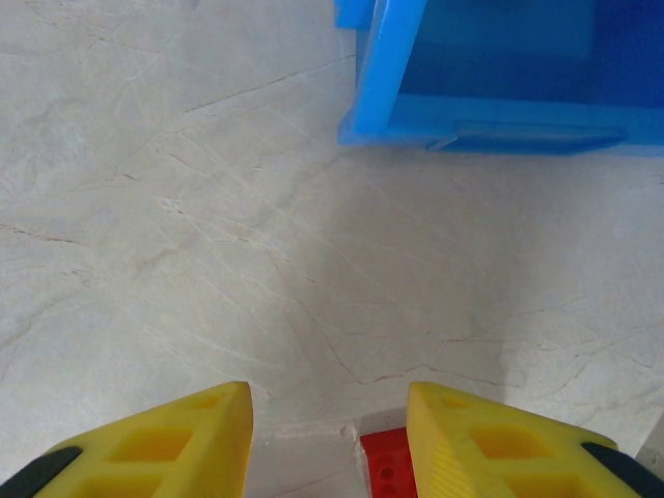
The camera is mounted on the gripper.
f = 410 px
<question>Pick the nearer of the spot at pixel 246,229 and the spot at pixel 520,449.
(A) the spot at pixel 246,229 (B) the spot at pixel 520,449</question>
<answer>(B) the spot at pixel 520,449</answer>
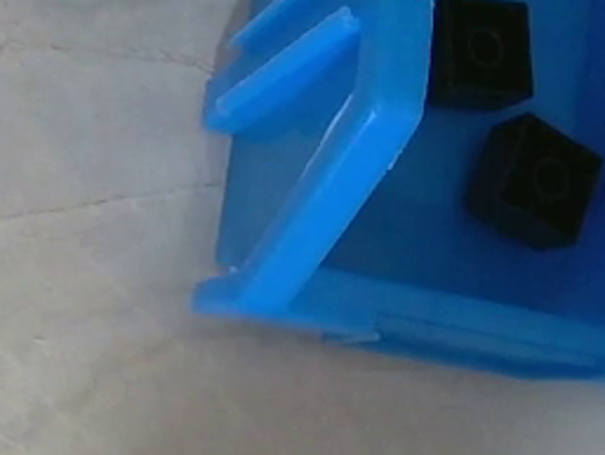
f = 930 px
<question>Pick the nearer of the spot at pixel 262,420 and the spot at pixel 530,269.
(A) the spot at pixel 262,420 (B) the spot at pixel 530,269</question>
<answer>(A) the spot at pixel 262,420</answer>
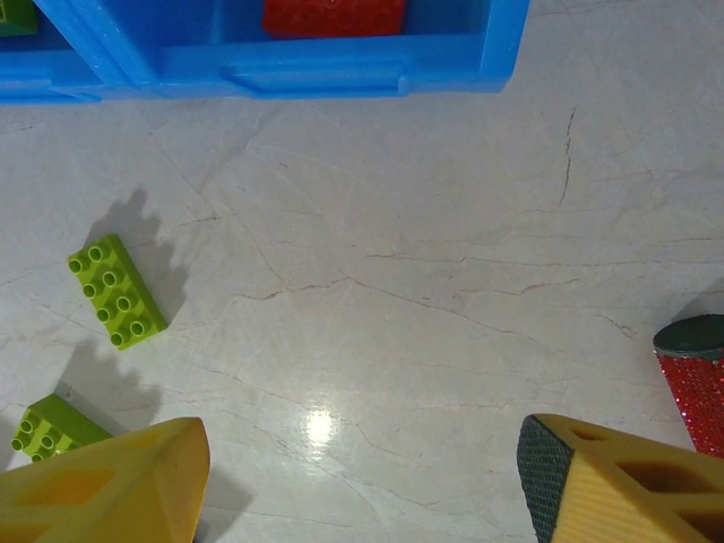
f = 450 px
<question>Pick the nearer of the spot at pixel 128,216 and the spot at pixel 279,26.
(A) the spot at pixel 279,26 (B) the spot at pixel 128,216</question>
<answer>(A) the spot at pixel 279,26</answer>
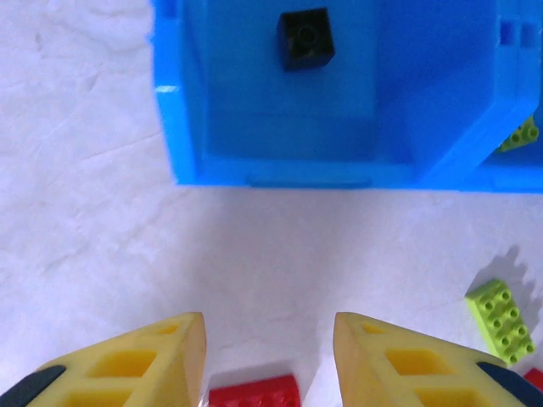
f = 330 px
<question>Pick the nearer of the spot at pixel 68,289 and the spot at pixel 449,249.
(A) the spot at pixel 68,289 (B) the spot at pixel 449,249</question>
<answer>(A) the spot at pixel 68,289</answer>
